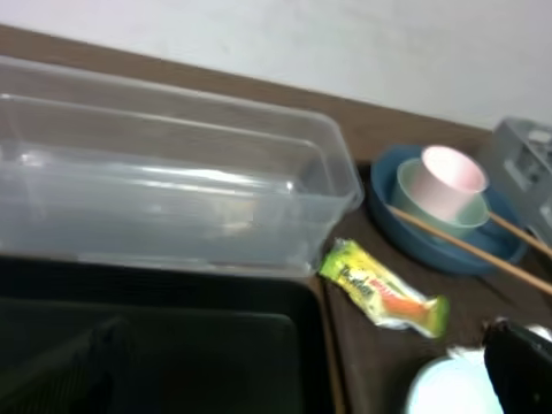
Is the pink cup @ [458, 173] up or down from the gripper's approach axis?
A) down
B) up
A) down

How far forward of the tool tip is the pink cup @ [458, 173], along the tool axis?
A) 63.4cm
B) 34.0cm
B) 34.0cm

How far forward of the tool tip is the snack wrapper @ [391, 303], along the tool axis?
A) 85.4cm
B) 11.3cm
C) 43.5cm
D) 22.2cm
D) 22.2cm

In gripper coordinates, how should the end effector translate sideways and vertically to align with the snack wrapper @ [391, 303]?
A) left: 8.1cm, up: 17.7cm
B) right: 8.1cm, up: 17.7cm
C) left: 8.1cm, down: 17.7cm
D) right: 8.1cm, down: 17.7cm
D) right: 8.1cm, down: 17.7cm

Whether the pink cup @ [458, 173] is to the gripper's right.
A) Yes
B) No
A) Yes

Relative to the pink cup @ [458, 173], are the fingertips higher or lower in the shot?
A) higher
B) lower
B) lower

